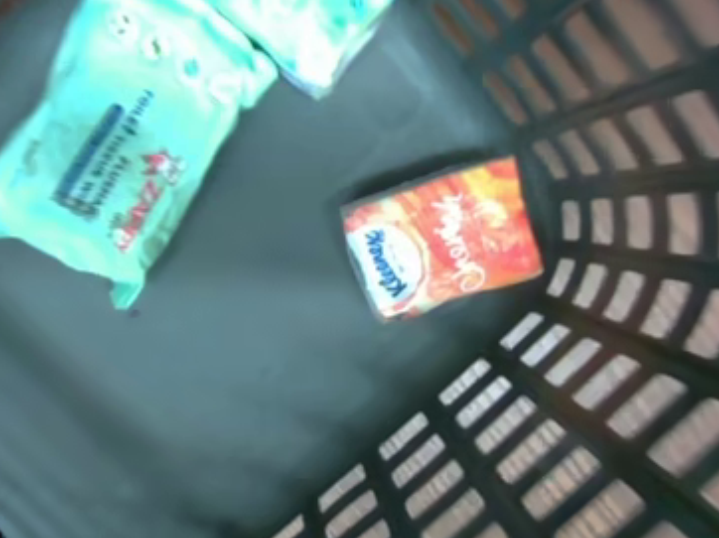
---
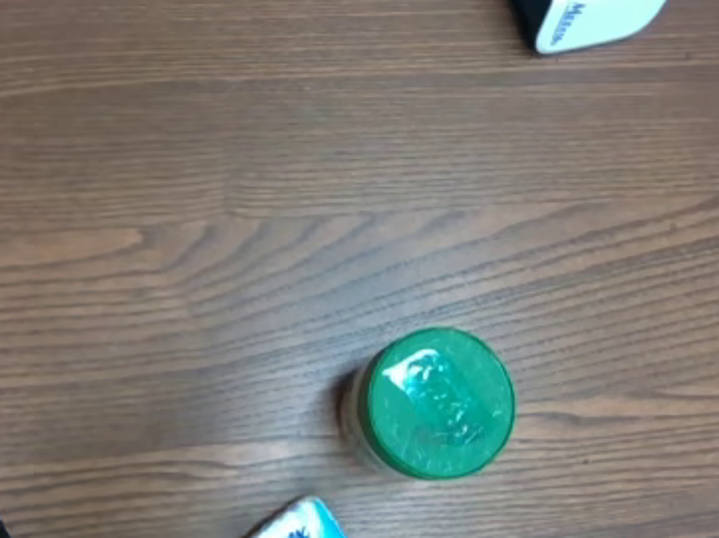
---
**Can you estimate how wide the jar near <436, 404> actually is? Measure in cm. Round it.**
It measures about 7cm.

